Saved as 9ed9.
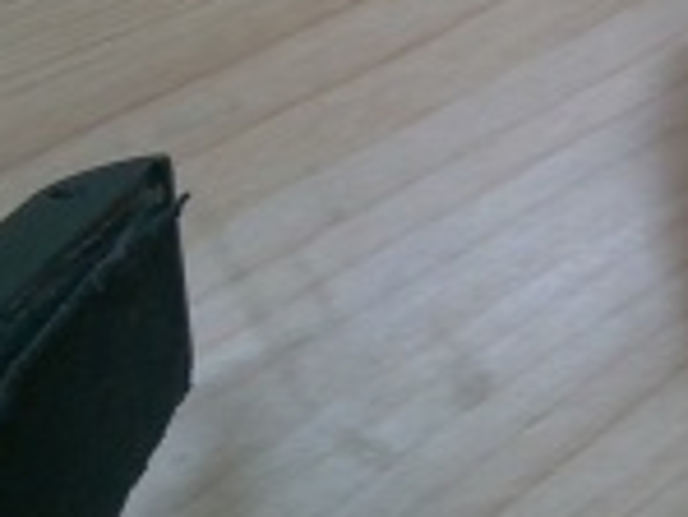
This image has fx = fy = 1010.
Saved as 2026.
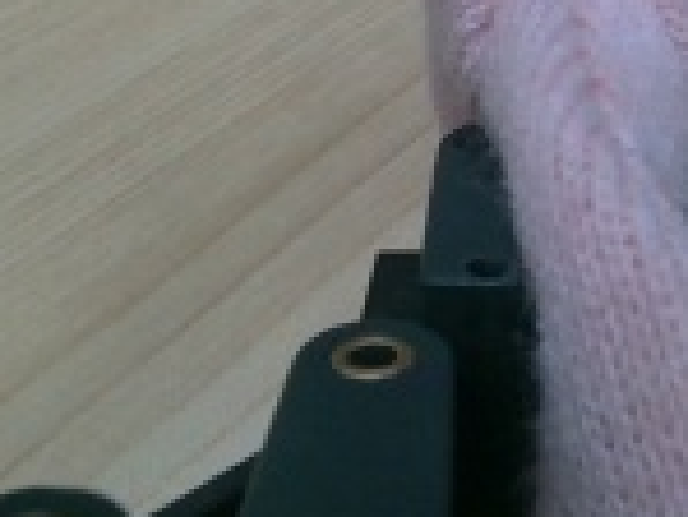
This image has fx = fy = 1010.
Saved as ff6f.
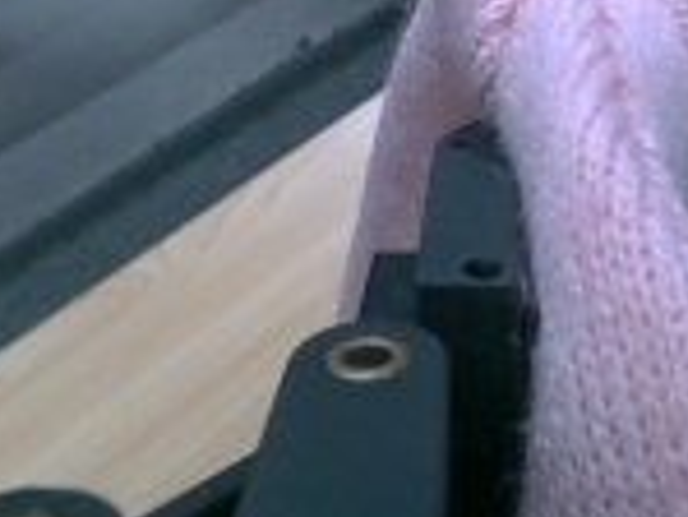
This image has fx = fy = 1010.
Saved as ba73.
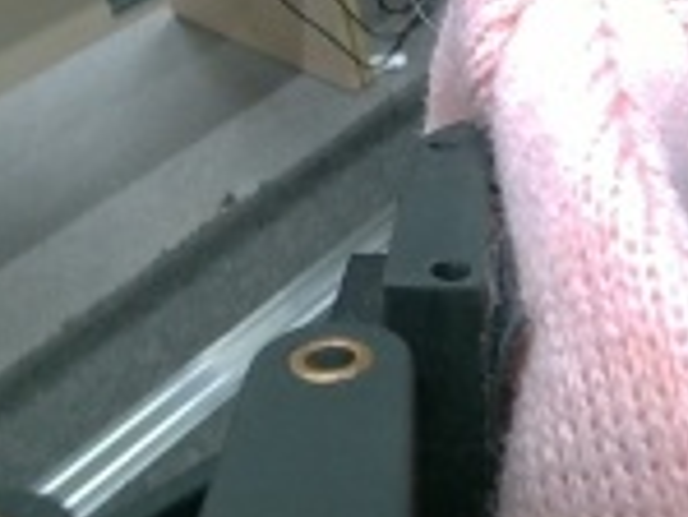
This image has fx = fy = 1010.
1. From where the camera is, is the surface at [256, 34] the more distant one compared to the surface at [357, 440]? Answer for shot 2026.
yep
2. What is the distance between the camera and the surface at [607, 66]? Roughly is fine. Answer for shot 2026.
4 inches
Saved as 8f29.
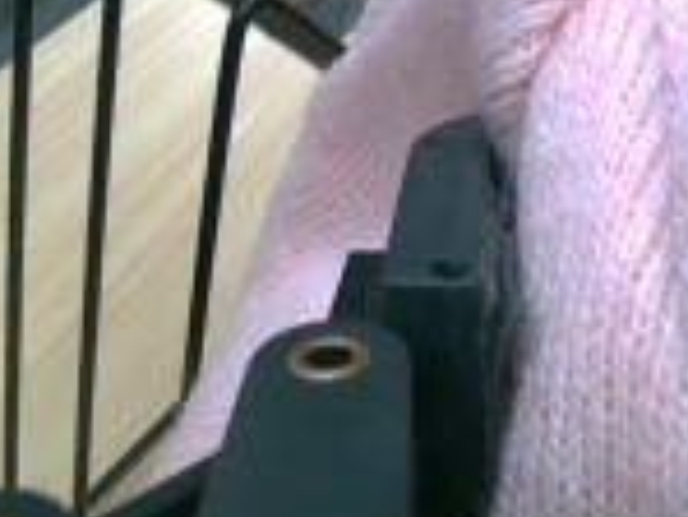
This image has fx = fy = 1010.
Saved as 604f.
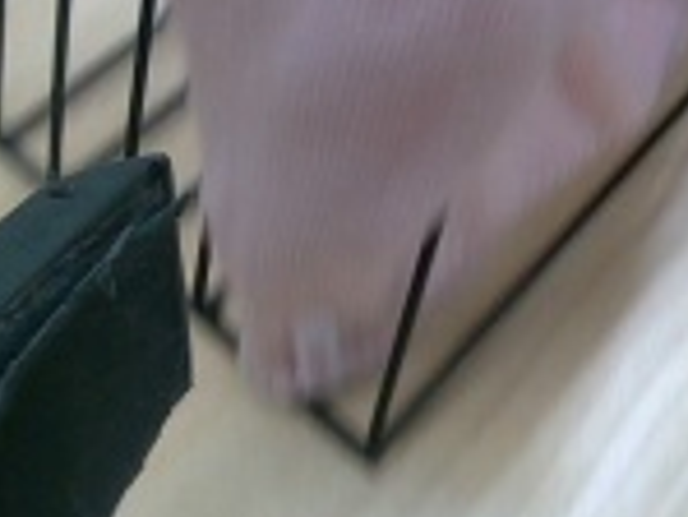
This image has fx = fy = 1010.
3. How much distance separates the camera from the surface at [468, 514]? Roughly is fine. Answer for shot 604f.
10 inches
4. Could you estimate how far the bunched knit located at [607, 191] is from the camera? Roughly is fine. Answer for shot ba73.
3 inches
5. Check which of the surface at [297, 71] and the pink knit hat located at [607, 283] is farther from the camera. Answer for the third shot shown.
the surface at [297, 71]
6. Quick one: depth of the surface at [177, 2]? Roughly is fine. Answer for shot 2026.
9 inches
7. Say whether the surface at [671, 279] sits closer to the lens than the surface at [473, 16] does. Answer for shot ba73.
yep
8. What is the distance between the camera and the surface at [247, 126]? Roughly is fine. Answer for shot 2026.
8 inches
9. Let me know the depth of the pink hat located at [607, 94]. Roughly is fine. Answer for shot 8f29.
4 inches
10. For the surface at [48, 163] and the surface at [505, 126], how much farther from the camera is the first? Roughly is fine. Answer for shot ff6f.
60 inches
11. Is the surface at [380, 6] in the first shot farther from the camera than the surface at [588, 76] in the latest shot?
nope
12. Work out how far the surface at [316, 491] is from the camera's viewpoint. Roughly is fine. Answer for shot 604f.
10 inches
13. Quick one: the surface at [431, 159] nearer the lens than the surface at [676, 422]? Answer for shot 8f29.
nope
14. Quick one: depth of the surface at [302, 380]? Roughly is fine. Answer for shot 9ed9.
5 inches
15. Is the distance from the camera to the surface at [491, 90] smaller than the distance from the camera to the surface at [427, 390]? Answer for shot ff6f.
nope
